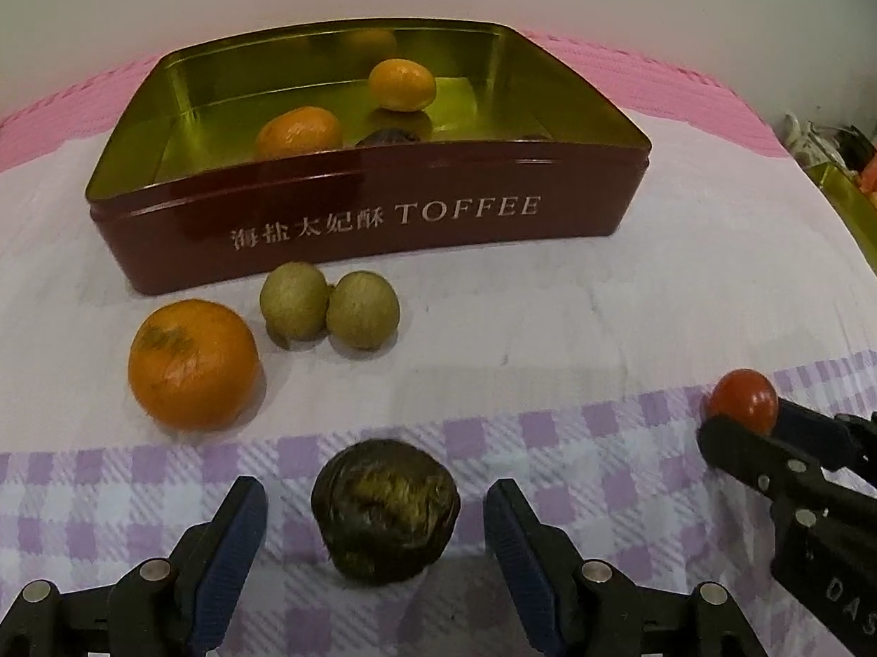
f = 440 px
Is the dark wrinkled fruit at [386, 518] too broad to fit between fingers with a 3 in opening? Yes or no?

no

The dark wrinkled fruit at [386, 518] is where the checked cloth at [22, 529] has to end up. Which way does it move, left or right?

right

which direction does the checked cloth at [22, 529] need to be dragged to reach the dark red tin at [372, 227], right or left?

right

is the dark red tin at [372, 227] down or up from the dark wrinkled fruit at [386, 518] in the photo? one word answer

up

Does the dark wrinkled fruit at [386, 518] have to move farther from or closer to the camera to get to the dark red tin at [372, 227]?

farther

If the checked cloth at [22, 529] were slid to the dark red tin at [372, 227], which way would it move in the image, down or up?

up

